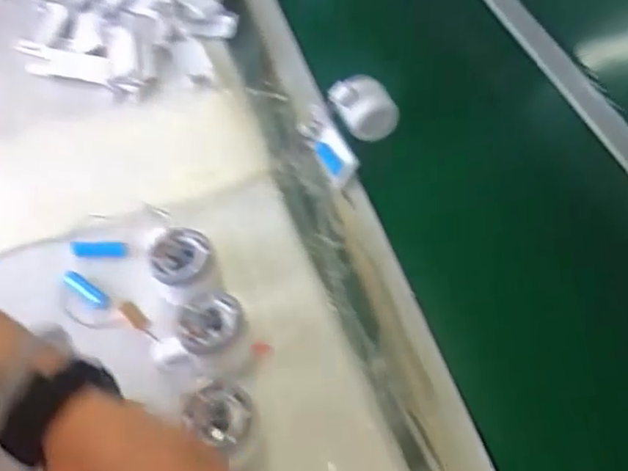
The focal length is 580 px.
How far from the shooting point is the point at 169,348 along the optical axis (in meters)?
0.500

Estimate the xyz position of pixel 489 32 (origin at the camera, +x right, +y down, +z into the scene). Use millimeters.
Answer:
(319, -369, 1061)

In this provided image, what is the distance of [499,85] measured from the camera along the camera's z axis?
1140 millimetres

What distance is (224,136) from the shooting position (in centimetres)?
69.2

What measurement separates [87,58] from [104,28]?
0.046 m

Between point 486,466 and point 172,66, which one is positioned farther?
point 172,66

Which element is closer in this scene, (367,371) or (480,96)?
(367,371)

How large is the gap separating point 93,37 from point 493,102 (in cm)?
76.2

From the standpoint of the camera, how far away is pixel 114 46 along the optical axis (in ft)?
2.400

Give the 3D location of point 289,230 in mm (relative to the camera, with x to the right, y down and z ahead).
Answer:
(-25, -5, 595)

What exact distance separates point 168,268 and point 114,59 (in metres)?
0.336

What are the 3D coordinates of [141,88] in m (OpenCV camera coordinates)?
(-0.211, -0.180, 0.713)

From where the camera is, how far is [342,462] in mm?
476

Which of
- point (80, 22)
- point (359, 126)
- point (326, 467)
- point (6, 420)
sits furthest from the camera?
point (80, 22)

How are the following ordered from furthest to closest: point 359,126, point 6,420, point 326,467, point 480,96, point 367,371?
point 480,96
point 359,126
point 367,371
point 326,467
point 6,420

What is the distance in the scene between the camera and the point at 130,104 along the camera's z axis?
71.3 cm

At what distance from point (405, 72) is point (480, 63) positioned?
14.3cm

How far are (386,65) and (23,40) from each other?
65.2cm

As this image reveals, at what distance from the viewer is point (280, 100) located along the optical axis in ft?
2.395

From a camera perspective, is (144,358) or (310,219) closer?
(144,358)

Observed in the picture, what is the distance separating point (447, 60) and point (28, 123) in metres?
0.752

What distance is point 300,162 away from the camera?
0.665 meters

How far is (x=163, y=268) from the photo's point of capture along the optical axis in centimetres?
52.5
